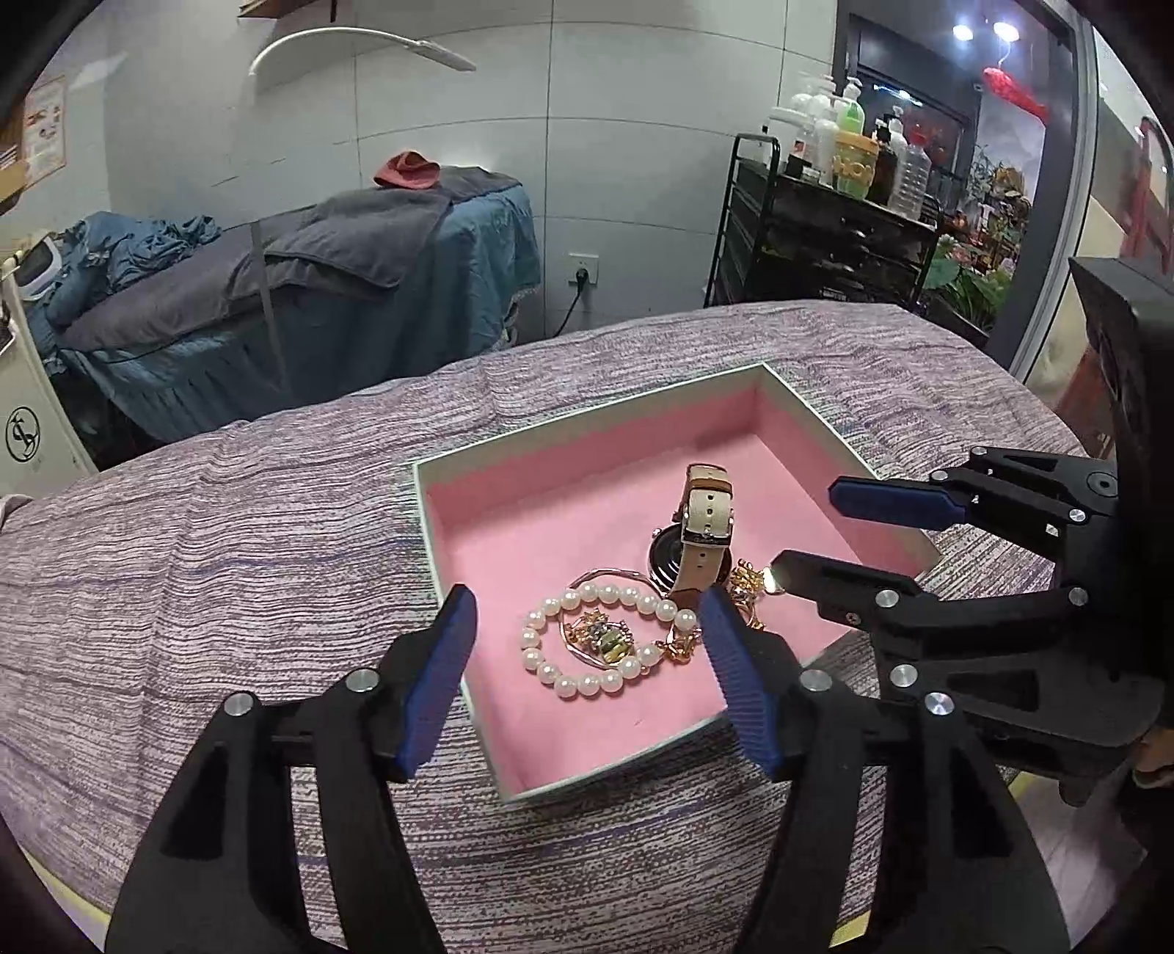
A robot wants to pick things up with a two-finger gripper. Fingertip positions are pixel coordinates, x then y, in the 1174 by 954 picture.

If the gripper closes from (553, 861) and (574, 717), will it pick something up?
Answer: Yes

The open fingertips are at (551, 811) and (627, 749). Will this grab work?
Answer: No

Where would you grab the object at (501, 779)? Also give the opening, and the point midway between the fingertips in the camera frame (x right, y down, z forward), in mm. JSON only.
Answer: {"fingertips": [[585, 826], [594, 734]], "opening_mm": 36, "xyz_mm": [1, 107, 131]}

